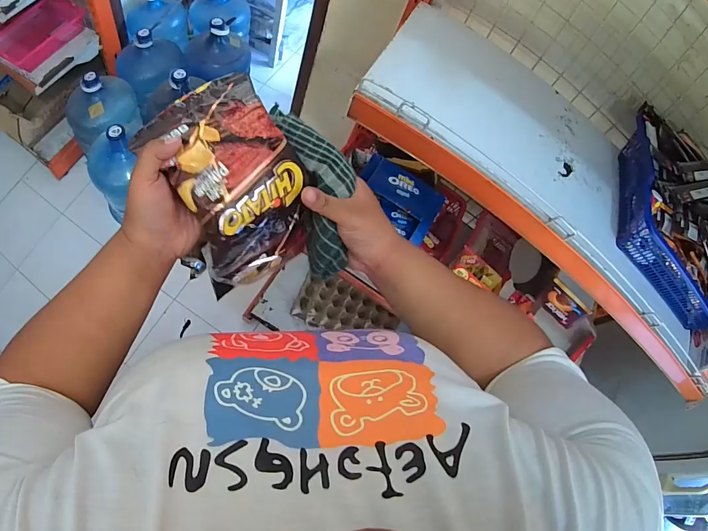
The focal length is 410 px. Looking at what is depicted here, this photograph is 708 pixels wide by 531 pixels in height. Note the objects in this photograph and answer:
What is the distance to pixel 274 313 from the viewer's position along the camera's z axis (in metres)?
1.341

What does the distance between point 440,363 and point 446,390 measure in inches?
1.66

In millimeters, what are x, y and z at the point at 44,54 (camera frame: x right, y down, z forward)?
(-1052, -763, 970)

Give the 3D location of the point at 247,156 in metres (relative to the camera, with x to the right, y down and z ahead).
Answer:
(-0.088, -0.093, 0.325)

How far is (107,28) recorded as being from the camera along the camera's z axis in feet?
3.512

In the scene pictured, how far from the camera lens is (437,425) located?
23.7 centimetres

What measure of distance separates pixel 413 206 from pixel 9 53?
1.431 metres

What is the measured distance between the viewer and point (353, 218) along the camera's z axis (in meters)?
0.384

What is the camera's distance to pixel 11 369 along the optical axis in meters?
0.247

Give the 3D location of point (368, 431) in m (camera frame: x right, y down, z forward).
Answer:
(0.014, 0.101, 0.235)

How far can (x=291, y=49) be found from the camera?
6.107 ft

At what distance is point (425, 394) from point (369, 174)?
0.651 m

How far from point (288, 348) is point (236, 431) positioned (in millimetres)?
88

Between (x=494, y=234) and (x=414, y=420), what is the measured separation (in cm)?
88.0

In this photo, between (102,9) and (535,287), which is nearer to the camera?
(535,287)

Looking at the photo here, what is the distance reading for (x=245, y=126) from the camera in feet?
1.054

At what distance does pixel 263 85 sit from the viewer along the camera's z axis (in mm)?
1914

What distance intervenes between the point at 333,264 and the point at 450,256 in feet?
1.872

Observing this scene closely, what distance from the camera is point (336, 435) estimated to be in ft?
0.761
